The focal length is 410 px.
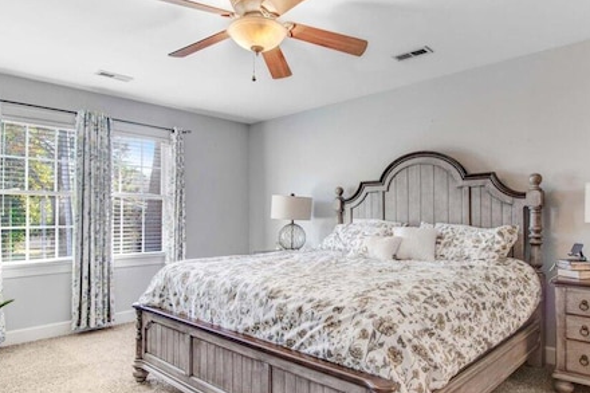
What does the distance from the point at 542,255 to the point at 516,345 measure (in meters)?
0.93

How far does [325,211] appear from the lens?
5.09 meters

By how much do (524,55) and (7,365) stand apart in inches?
198

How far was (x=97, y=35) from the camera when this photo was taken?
324 cm

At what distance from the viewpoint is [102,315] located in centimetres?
449

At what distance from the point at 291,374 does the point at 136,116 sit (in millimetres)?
3967

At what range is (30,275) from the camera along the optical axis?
4196 millimetres

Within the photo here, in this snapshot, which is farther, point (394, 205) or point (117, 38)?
point (394, 205)

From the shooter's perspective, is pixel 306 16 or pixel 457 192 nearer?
pixel 306 16

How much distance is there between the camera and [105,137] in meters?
4.63

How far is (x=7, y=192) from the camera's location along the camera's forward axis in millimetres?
4149

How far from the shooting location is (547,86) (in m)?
3.37

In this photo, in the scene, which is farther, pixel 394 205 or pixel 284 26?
pixel 394 205

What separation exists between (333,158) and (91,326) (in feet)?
10.7

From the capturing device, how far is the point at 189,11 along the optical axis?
9.32 feet

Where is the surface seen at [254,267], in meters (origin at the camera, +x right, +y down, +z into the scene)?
(-0.28, 0.50, 2.89)

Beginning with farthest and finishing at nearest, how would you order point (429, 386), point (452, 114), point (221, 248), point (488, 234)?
point (221, 248) → point (452, 114) → point (488, 234) → point (429, 386)

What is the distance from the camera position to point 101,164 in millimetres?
4574

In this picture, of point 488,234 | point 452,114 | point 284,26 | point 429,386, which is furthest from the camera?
point 452,114

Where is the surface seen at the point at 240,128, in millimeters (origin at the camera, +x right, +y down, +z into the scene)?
(-769, -971, 6064)

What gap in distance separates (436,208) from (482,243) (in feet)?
2.37

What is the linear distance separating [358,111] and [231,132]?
1.99 metres

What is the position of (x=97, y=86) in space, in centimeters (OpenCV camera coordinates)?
(-204, -113, 446)
